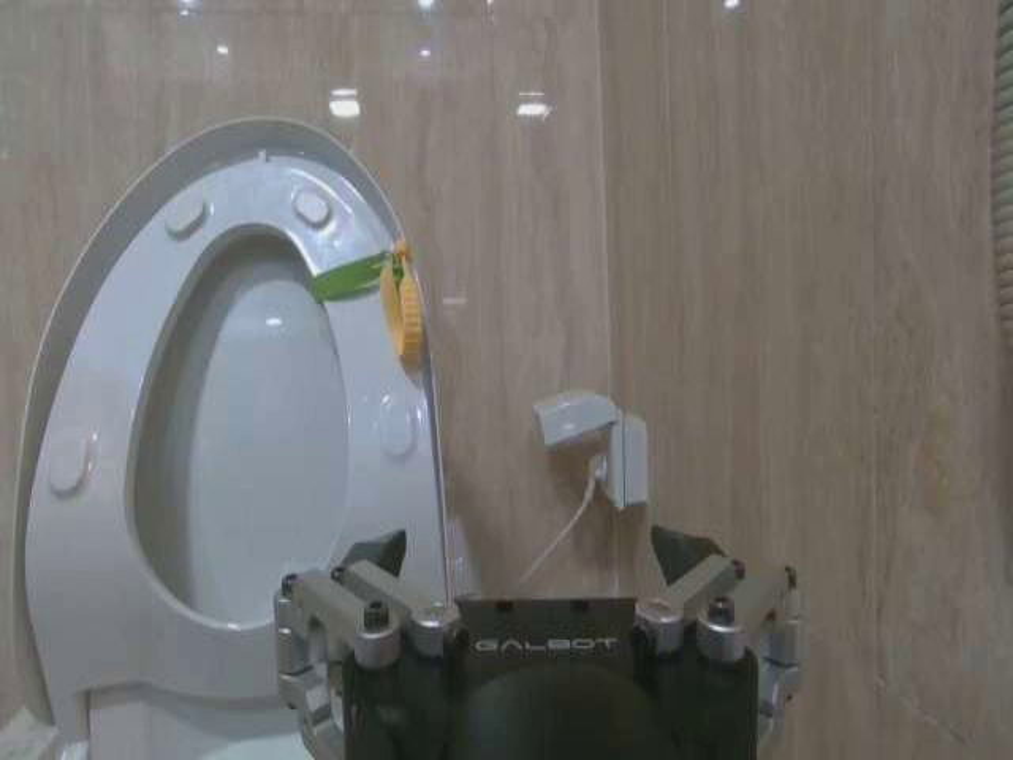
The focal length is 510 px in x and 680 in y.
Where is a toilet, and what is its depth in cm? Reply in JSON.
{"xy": [230, 426], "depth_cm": 52.7}
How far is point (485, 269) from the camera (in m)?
0.794
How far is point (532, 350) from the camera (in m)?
0.791
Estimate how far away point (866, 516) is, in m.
0.328
